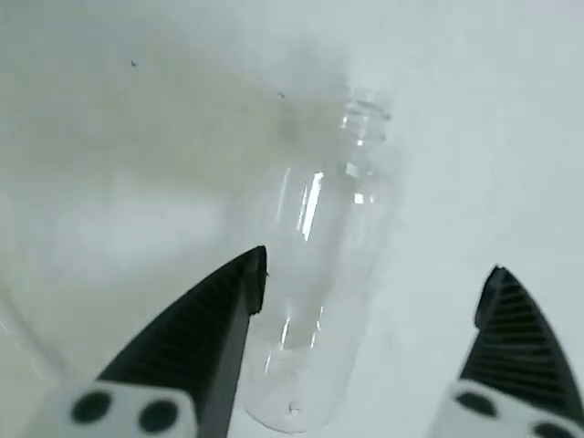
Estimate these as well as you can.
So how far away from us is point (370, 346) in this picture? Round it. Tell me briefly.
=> Close to 18 cm.
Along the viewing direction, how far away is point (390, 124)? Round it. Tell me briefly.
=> Roughly 15 cm from the viewpoint.
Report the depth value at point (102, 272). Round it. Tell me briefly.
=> 15 cm, roughly.
